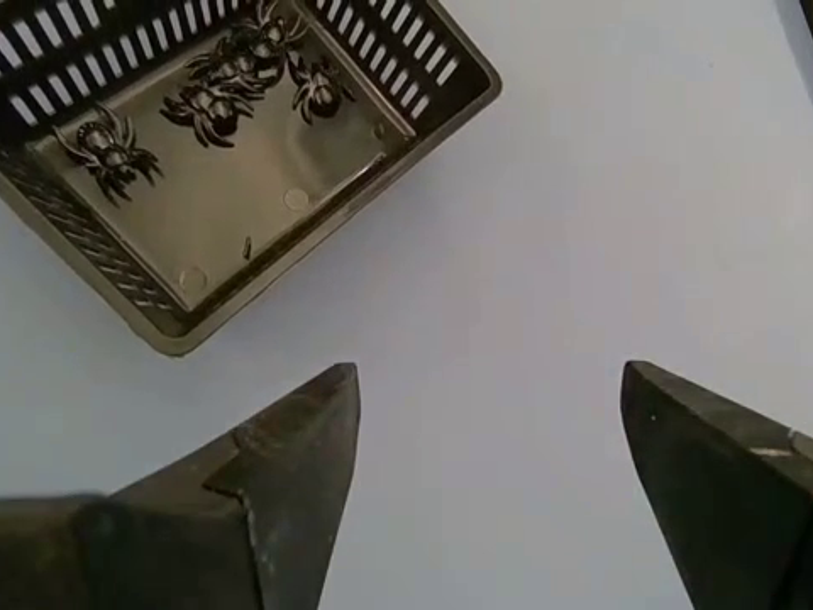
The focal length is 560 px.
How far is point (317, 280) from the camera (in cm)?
22.9
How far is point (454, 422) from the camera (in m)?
0.239
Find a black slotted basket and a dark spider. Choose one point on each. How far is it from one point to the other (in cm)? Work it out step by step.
Black slotted basket: at (14, 65), depth ≈ 17.3 cm
Dark spider: at (105, 151), depth ≈ 20.6 cm
Offset across the image ≈ 2.1 cm
Depth offset = 20.6 - 17.3 = 3.3 cm
Total distance = √(offset across the image² + depth offset²) = √(2.1² + 3.3²) = 3.9 cm
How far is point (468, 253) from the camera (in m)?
0.255
